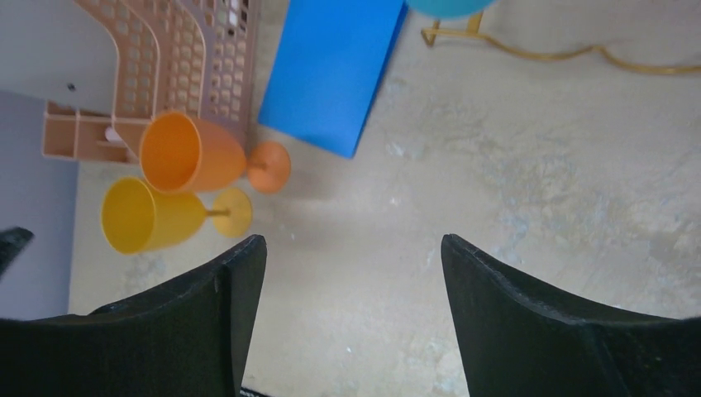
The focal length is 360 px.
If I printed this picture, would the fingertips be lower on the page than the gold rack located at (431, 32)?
Yes.
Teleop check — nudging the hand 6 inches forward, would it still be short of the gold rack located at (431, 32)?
Yes
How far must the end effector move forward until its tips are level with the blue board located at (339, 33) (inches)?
15 inches or so.
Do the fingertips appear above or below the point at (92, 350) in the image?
In the image, the fingertips are above the point at (92, 350).
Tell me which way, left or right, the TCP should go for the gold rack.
I'm going with right.
